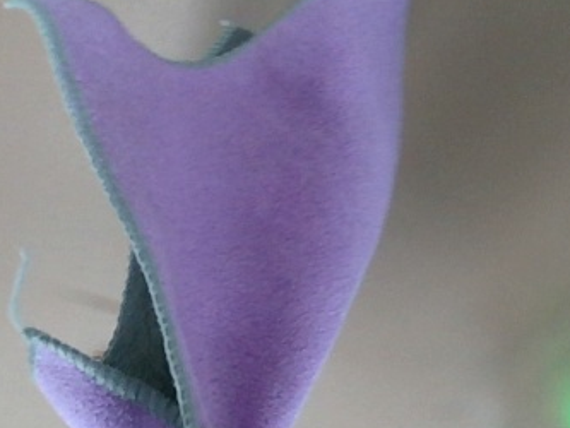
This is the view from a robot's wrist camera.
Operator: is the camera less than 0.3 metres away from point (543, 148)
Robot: no
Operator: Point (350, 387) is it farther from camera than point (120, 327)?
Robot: yes
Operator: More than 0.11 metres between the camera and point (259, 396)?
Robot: yes
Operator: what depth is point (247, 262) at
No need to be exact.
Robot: 0.17 metres
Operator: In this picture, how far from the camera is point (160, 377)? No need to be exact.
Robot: 0.17 metres
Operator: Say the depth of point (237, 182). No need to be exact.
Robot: 0.18 metres
